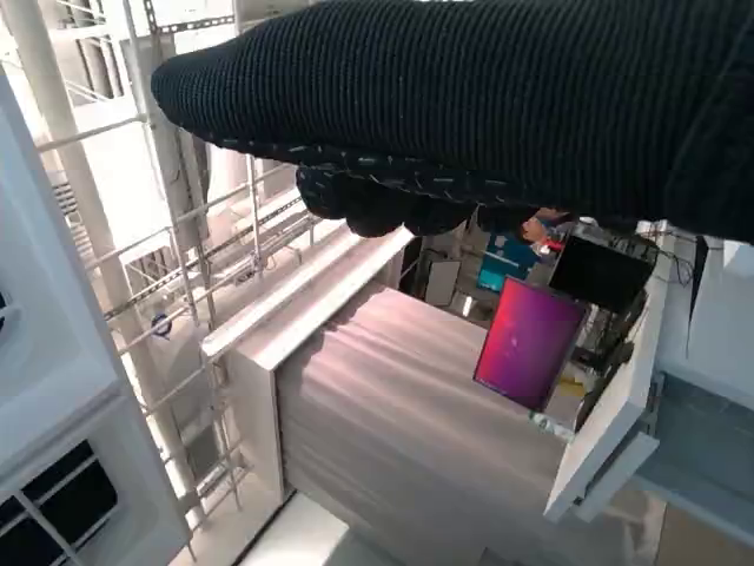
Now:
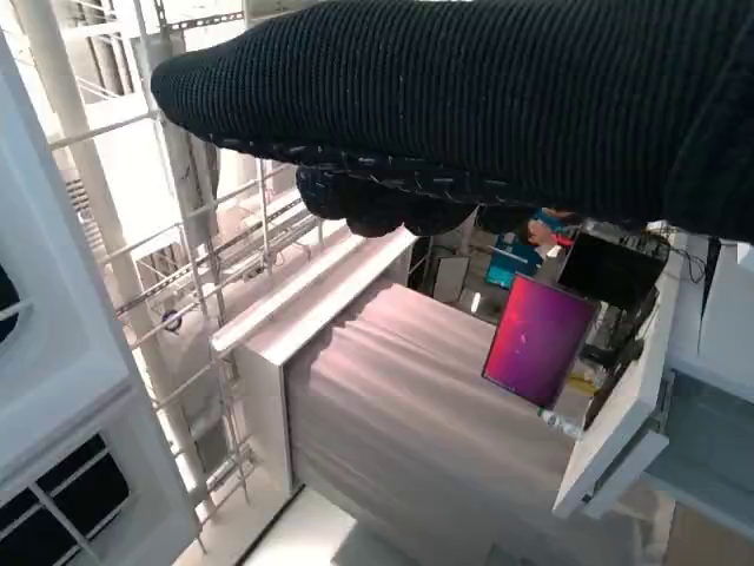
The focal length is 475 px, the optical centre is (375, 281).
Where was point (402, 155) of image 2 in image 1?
on the gripper
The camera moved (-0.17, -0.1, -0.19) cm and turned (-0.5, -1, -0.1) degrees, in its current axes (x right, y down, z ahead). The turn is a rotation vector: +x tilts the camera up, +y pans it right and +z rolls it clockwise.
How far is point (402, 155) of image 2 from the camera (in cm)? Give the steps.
Same point in image 1: it moves with the camera, so can't triangulate
Depth by eye ≈ 7.2 cm
